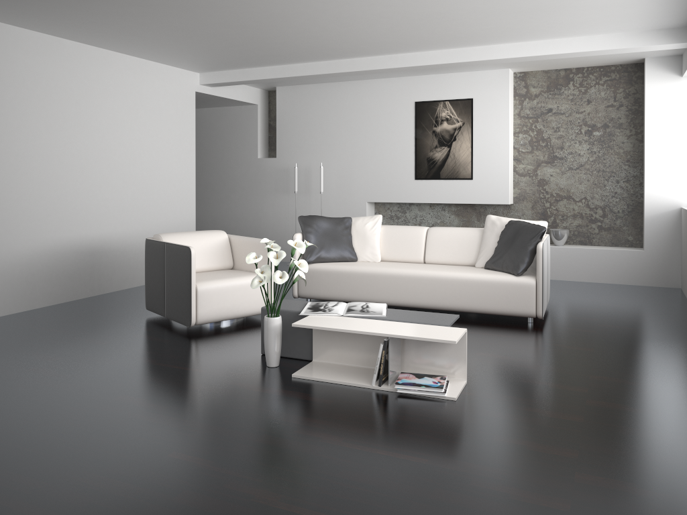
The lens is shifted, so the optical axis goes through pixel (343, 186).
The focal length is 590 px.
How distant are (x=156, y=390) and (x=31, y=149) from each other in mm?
3054

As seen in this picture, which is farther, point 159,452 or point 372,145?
point 372,145

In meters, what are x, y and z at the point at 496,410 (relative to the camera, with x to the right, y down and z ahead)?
(0.77, 1.13, 2.97)

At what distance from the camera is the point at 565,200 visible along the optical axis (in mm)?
7087

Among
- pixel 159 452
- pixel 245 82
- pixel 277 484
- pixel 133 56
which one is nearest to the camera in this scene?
pixel 277 484

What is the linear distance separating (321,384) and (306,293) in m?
2.14

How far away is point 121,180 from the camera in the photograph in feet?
20.4

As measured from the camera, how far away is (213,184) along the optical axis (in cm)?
894

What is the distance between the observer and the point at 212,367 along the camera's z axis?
12.0ft

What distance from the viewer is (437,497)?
215cm

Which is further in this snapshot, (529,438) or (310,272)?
(310,272)

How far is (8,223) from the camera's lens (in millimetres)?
5082

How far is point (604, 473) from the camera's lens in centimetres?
233

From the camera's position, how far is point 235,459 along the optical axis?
245cm

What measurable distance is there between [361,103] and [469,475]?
602 cm

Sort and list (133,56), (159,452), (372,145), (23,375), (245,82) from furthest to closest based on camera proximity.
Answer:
(372,145)
(245,82)
(133,56)
(23,375)
(159,452)

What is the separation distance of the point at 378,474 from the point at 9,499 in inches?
53.4

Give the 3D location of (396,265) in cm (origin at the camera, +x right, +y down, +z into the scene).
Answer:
(48, 72, 543)

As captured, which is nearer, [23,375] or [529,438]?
[529,438]

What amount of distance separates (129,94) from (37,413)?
408cm

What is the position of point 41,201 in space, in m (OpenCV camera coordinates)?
(-2.75, 0.14, 5.37)

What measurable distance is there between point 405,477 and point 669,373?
6.92 ft

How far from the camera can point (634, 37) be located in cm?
532
